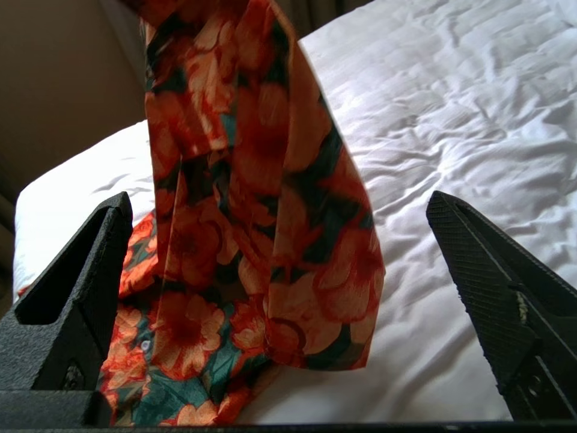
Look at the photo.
Operator: The bed near (467, 121) and the surface at (349, 391): distance?
Robot: 46.7 centimeters.
Operator: If you measured straight from the surface at (221, 352) to the surface at (227, 338) with a ruler, what would you get?
Robot: 1.7 centimeters.
Operator: Tell me whether the surface at (227, 338) is closer to the camera than the bed near (467, 121). Reply YES or NO.
Robot: YES.
Operator: Quick one: depth of the surface at (488, 26)?
Robot: 81.2 centimeters.
Operator: What's the distance to the surface at (54, 237) from the camera position?
Robot: 66.3 centimeters.
Operator: Judging from the image, how far is the surface at (497, 53) from the surface at (488, 26)?
Robot: 10.6 centimeters.
Operator: ok so the surface at (221, 352) and the surface at (497, 53), which one is further away from the camera in this shot
Robot: The surface at (497, 53).
Operator: Range to the surface at (349, 391)?
Robot: 40.8 centimeters.
